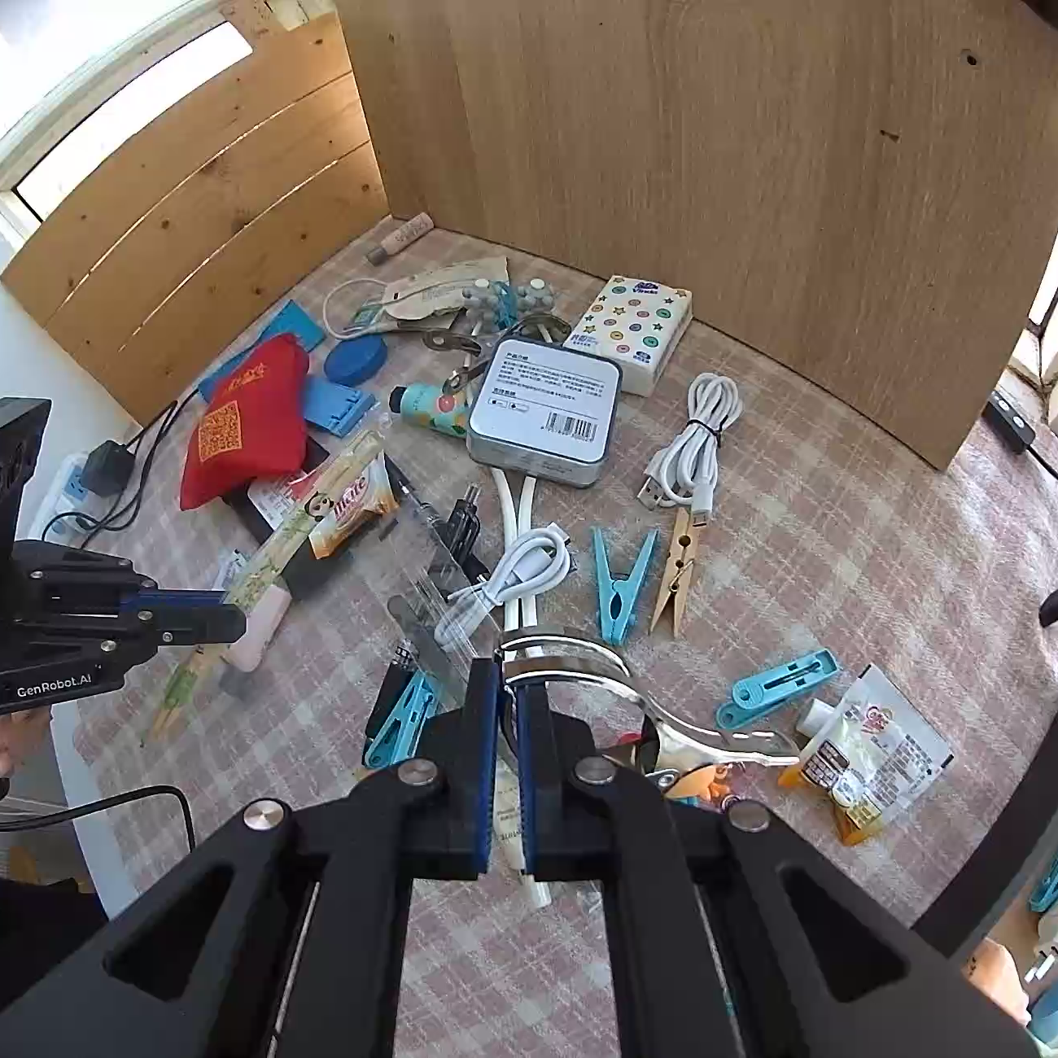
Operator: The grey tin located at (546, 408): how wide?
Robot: About 6.9 cm across.
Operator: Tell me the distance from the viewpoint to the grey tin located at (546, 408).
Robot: About 23.4 cm.
